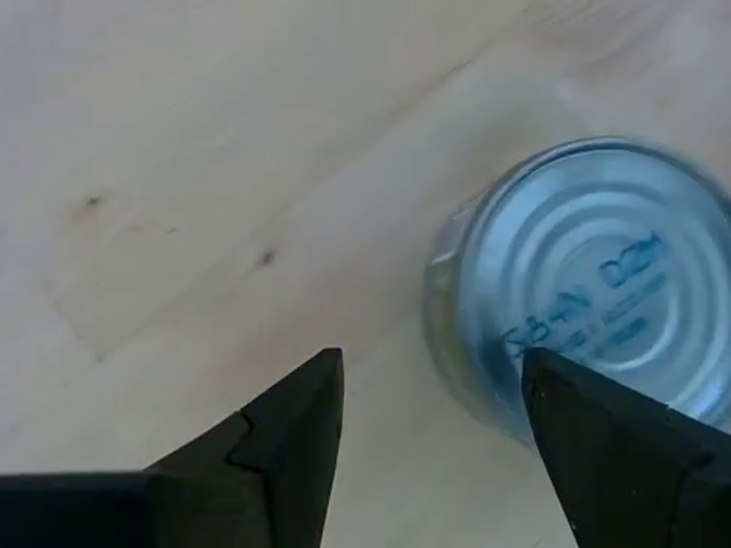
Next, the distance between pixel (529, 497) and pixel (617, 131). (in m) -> Straight line: 0.120 metres.
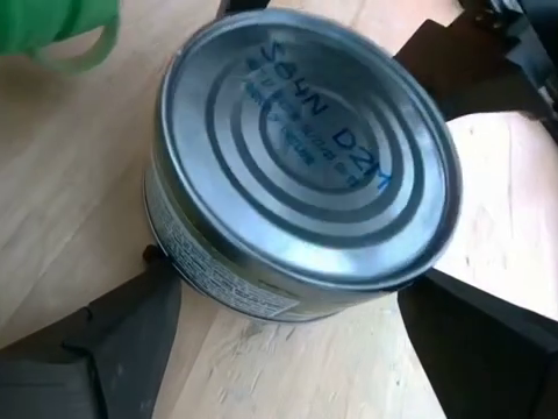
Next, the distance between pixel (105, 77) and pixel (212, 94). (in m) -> Straight line: 0.049 metres.
